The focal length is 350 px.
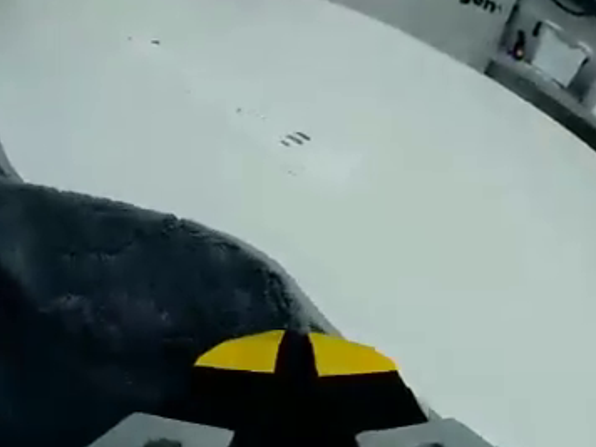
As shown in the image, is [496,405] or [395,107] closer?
[496,405]

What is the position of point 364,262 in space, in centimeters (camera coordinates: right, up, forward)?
(3.5, -2.1, 18.6)

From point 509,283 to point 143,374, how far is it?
214mm

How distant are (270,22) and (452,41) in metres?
2.06

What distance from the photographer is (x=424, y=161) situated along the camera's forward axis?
282 mm

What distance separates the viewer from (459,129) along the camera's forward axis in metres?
0.36

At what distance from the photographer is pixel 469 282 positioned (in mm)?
195

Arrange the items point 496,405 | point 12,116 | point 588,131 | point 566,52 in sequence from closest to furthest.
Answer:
point 496,405
point 12,116
point 566,52
point 588,131

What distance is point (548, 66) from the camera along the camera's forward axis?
4.501ft

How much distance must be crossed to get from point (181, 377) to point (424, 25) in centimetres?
252.5

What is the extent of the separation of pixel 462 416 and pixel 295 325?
0.09 meters

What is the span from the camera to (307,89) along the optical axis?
31.8cm

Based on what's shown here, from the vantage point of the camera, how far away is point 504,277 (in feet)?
0.68

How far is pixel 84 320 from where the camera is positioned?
0.346 ft

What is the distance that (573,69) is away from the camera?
1.29 m

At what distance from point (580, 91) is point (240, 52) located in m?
2.22

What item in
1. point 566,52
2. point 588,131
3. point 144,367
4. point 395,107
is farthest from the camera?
point 588,131

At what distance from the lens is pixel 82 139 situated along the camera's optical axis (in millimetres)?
191

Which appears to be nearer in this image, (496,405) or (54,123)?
(496,405)

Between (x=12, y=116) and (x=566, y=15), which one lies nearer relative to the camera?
(x=12, y=116)

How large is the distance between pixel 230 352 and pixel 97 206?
89mm

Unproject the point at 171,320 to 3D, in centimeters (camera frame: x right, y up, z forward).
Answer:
(-4.3, -3.5, 11.6)

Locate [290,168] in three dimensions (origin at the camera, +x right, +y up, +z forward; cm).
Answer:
(-0.5, 3.5, 22.7)
